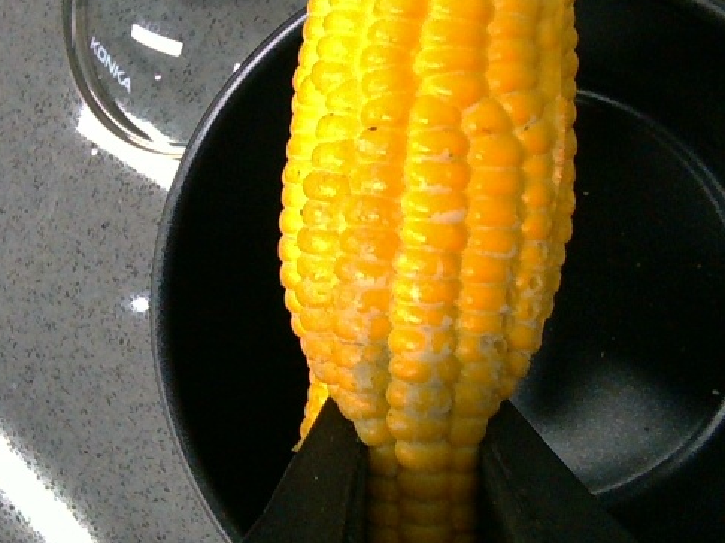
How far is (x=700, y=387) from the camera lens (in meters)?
0.186

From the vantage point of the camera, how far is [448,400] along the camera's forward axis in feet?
0.255

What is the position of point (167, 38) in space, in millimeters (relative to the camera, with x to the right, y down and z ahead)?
(-91, -109, 269)

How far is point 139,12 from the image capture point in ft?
0.906

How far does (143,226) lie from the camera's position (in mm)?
277

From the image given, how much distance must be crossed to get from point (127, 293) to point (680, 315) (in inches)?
9.12

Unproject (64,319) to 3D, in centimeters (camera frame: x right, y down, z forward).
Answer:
(-15.3, 2.5, 30.1)

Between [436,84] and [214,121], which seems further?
[214,121]

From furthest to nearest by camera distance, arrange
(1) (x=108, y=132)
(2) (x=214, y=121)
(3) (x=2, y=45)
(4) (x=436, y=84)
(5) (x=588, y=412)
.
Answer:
(3) (x=2, y=45)
(1) (x=108, y=132)
(5) (x=588, y=412)
(2) (x=214, y=121)
(4) (x=436, y=84)

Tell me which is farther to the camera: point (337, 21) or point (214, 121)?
point (214, 121)

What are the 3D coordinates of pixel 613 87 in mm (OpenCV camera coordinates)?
(77, -56, 180)

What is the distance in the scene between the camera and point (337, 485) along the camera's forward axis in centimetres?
7.0

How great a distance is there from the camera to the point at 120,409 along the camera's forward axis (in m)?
0.285

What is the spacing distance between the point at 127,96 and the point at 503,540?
273 millimetres

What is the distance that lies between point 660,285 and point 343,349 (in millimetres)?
146

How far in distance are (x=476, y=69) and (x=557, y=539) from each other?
57 mm

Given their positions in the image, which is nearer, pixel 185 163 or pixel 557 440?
pixel 185 163

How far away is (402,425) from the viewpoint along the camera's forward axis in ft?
0.254

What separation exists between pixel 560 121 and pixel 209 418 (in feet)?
0.435

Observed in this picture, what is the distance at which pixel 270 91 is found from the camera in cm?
15.9

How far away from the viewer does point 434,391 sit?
77 millimetres

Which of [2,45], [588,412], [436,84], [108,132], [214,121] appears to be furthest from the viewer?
[2,45]

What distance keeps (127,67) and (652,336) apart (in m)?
0.254
